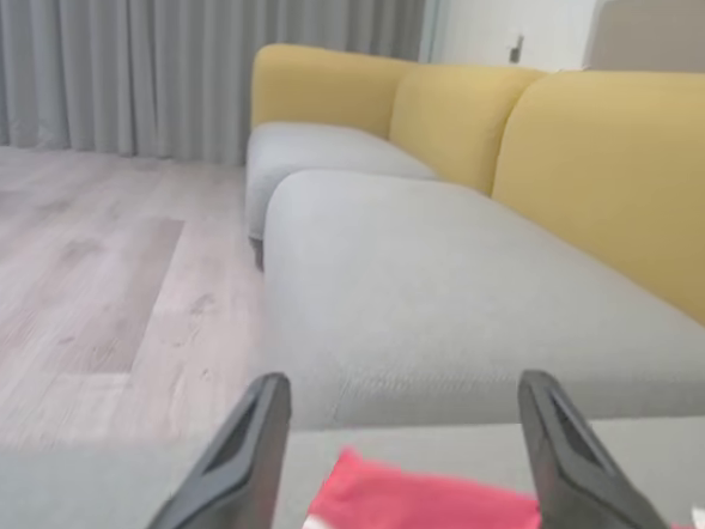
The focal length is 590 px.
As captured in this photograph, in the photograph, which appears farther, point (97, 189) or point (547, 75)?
point (97, 189)

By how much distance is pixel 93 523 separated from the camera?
11.23 inches

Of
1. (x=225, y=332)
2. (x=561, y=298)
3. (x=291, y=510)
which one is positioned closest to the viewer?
(x=291, y=510)

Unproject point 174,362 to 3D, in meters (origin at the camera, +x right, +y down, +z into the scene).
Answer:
(-0.366, 0.203, 1.220)

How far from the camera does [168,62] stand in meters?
3.39

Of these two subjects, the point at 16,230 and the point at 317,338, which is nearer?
the point at 317,338

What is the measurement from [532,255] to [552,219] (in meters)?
0.43

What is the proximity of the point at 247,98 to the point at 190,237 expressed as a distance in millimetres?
1670

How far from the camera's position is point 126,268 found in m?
1.72

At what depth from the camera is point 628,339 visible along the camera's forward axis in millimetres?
647

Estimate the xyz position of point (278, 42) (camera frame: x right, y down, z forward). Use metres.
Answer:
(-0.401, -1.217, 3.458)

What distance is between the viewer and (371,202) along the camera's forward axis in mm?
1133

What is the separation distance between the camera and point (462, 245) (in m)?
0.88

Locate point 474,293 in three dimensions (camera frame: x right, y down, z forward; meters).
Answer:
(0.148, 0.036, 0.701)

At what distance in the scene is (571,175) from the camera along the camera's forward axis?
123.9 centimetres

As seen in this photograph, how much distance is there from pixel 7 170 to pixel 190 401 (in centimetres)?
217.0

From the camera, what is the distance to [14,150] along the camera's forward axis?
3256 mm

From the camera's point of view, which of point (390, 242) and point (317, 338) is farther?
point (390, 242)

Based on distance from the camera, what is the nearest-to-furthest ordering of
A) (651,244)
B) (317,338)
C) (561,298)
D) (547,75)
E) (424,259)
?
(317,338) < (561,298) < (424,259) < (651,244) < (547,75)

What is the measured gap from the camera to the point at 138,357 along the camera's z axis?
1.23m

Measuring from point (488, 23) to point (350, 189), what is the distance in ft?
5.48

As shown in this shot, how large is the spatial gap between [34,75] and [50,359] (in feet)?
8.66

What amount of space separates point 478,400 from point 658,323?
0.31 metres
